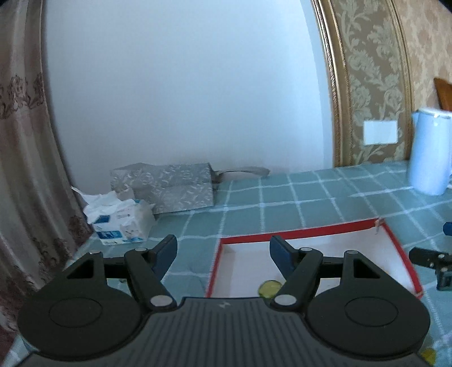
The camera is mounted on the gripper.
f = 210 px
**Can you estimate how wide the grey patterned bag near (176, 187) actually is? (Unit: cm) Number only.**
12.6

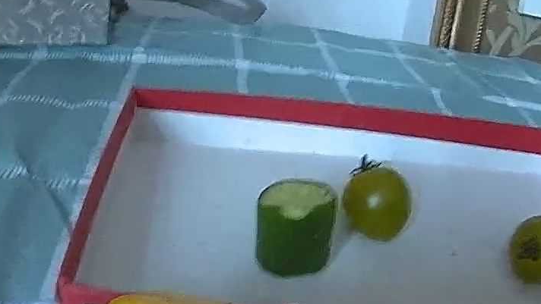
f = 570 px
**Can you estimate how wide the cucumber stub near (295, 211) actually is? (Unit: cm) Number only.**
3.3

